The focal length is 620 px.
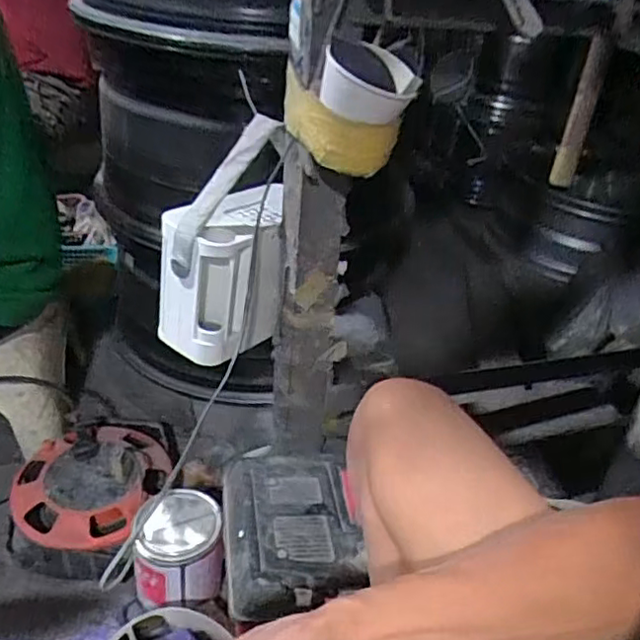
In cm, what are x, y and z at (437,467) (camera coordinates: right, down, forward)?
(9.7, 12.2, 50.9)

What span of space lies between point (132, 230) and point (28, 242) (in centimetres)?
20.6

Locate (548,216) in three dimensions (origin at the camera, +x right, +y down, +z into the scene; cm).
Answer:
(45.9, -20.7, 123.6)

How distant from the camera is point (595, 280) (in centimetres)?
122.4

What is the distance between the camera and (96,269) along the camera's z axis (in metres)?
1.10

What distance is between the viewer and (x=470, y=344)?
120.9 centimetres

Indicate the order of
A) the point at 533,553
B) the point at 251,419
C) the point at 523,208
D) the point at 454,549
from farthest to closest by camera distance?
1. the point at 523,208
2. the point at 251,419
3. the point at 454,549
4. the point at 533,553

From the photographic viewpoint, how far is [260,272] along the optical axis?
0.70 metres

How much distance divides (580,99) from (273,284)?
411 millimetres

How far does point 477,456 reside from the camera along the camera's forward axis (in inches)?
20.32

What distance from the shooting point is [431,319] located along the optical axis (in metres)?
1.21

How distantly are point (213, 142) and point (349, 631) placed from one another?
0.63 meters

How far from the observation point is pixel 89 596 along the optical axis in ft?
2.49

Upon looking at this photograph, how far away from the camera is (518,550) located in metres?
0.42

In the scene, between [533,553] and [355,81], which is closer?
[533,553]

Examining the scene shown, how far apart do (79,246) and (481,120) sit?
93.5 centimetres

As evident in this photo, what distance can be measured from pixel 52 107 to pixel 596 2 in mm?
1149

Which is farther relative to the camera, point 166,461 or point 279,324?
point 166,461

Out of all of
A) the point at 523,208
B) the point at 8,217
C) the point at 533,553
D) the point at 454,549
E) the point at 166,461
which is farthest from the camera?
the point at 523,208

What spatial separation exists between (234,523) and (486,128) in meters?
1.19

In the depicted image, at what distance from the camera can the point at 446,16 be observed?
0.55m

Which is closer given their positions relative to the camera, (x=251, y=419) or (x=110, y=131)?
(x=110, y=131)

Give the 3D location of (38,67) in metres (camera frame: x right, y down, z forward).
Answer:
(-0.610, -0.546, 1.334)
